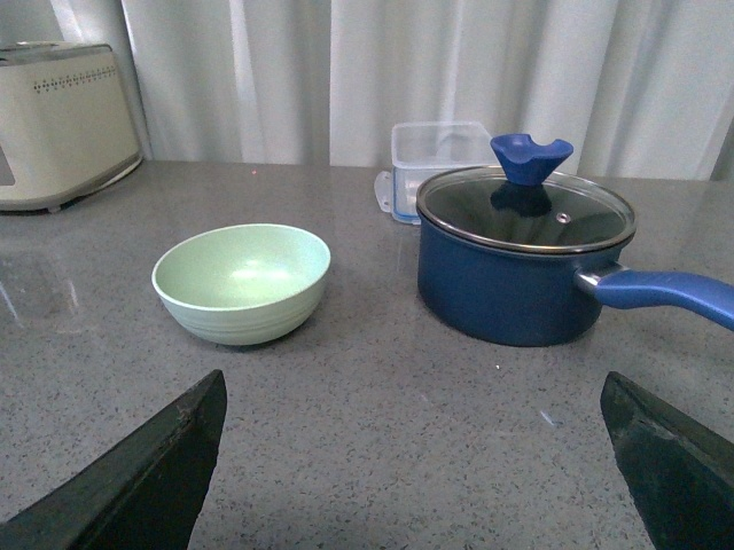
Q: What's the remaining forward stroke to the long handle located at (621, 287)? Round it.
A: 17 centimetres
Q: the green bowl located at (237, 285) less than 60 centimetres from the end effector fingertips
A: yes
Q: Where's the long handle located at (621, 287) relative to the claw, left or right?
A: right
